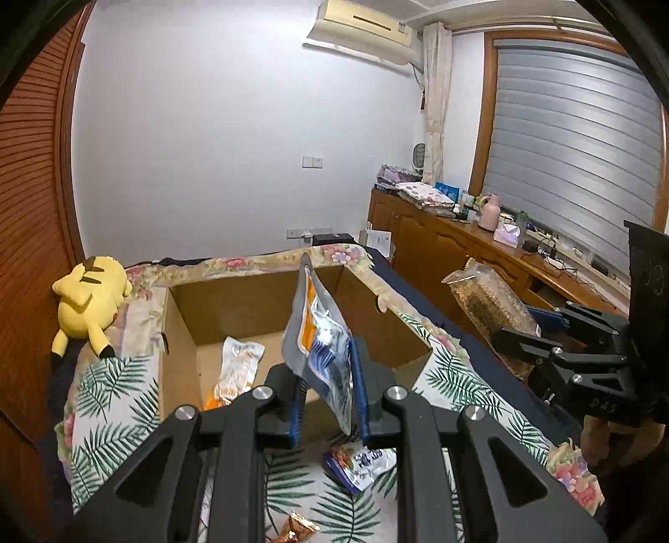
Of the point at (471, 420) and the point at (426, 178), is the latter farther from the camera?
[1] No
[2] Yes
2
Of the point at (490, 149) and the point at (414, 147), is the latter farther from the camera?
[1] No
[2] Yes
2
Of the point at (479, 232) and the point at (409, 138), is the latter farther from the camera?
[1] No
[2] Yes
2
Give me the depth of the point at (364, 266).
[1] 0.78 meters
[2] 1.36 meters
2
